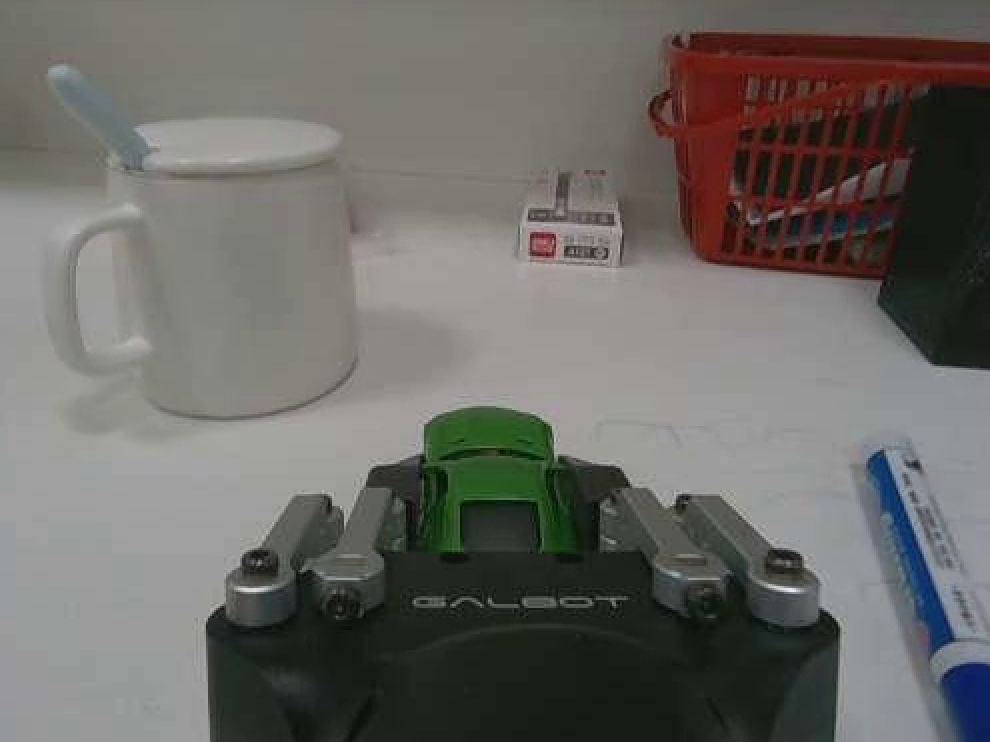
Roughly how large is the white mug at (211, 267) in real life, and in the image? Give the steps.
Physical size ≈ 10.6 cm
Opposite edges: (45, 281), (350, 257)
Apparent size = √((350 - 45)² + (281 - 257)²) = 306 px
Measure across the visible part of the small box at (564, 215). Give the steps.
Physical size ≈ 5.5 cm
Opposite edges: (522, 213), (618, 219)
Apparent size = √((618 - 522)² + (219 - 213)²) = 96 px
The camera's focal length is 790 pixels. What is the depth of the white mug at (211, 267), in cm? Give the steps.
Depth = focal length × physical size / apparent size = 790 × 10.6 / 306 = 27.4 cm
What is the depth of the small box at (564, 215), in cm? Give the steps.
Depth = focal length × physical size / apparent size = 790 × 5.5 / 96 = 45.3 cm
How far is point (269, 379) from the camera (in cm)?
28.4
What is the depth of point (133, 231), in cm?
26.5
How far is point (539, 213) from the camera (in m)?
0.46
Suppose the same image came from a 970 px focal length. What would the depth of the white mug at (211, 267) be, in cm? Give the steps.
Depth = focal length × physical size / apparent size = 970 × 10.6 / 306 = 33.6 cm
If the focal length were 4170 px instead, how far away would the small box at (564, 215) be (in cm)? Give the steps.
Depth = focal length × physical size / apparent size = 4170 × 5.5 / 96 = 238.9 cm
